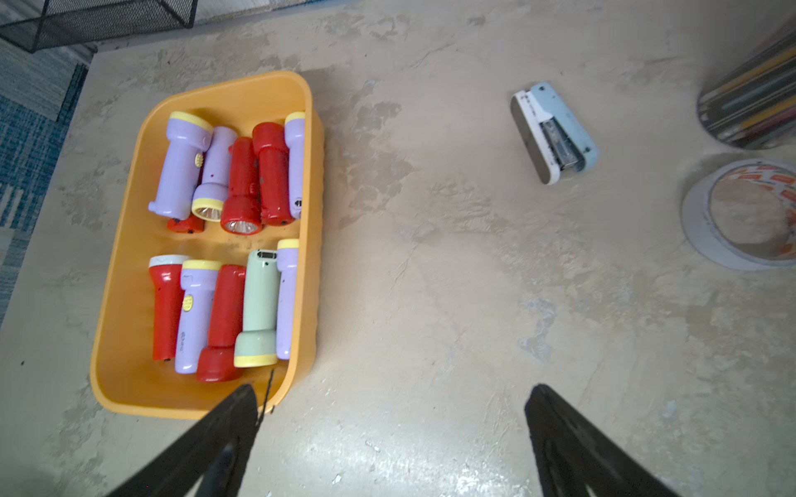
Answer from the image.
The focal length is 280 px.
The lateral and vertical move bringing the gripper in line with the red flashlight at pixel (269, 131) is 16.0cm to the left and 5.1cm up.
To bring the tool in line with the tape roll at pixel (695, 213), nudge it right.
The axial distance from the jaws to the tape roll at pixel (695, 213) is 18.3cm.
